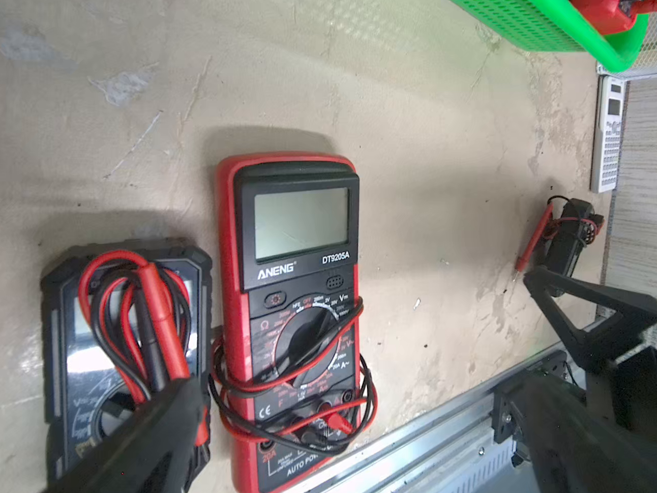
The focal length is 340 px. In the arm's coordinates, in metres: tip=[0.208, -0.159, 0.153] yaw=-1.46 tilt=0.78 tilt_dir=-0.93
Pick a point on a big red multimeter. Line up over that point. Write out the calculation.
Big red multimeter: pixel (293, 285)
Where the gripper would land: (230, 288)
Gap right in the image ≈ 0.034 m
Gap up in the image ≈ -0.005 m
Image right, in the arm's axes = (cos(yaw), sin(yaw)) = (cos(-1.46), sin(-1.46)) = (0.111, -0.994)
Image up, in the arm's axes = (-sin(yaw), cos(yaw)) = (0.994, 0.111)
Move = gap right · image right + gap up · image up = 0.034 · (0.111, -0.994) + (-0.005) · (0.994, 0.111) = (-0.001, -0.034) m
Target = tip + move = (0.208, -0.159) + (-0.001, -0.034) = (0.207, -0.193) m
Distance to move = √((-0.001)² + (-0.034)²) = 0.034 m
Already lined up (within 0.02 m)? 0.034 ≥ 0.02, so no
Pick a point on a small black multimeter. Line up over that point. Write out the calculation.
Small black multimeter: pixel (571, 237)
Where the gripper would land: (230, 288)
Gap right in the image ≈ 0.402 m
Gap up in the image ≈ -0.026 m (measured in the arm's xy plane; from this camera angle, the point appears above the landing spot)
Image right, in the arm's axes = (cos(yaw), sin(yaw)) = (cos(-1.46), sin(-1.46)) = (0.111, -0.994)
Image up, in the arm's axes = (-sin(yaw), cos(yaw)) = (0.994, 0.111)
Move = gap right · image right + gap up · image up = 0.402 · (0.111, -0.994) + (-0.026) · (0.994, 0.111) = (0.019, -0.402) m
Target = tip + move = (0.208, -0.159) + (0.019, -0.402) = (0.227, -0.561) m
Distance to move = √(0.019² + (-0.402)²) = 0.402 m
Already lined up (within 0.02 m)? 0.402 ≥ 0.02, so no
